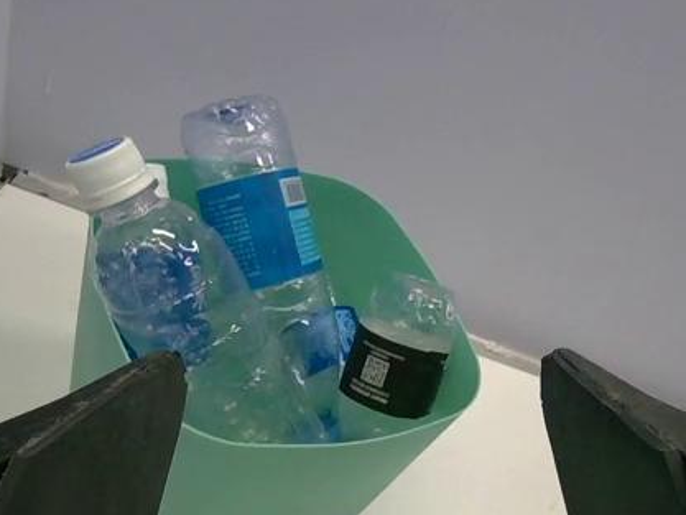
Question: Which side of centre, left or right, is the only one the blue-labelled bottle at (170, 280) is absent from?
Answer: right

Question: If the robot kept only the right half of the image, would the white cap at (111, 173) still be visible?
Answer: no

